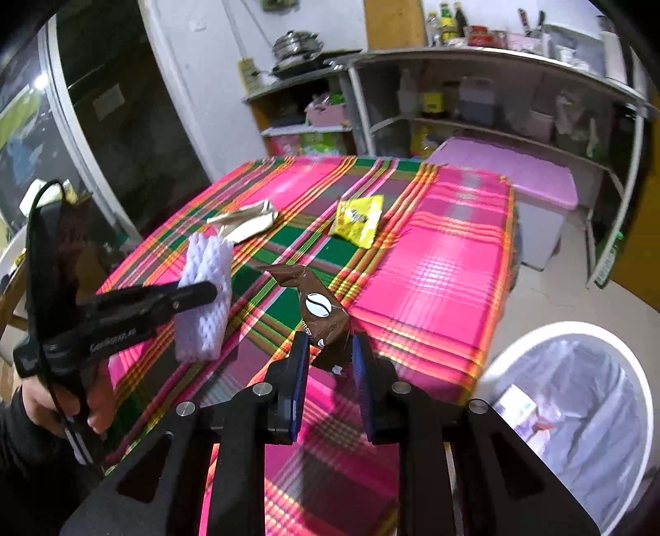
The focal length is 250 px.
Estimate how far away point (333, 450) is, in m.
0.13
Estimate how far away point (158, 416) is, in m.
0.16
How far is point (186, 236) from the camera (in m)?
0.38
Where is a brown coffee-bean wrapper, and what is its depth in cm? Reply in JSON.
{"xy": [326, 320], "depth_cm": 12.5}
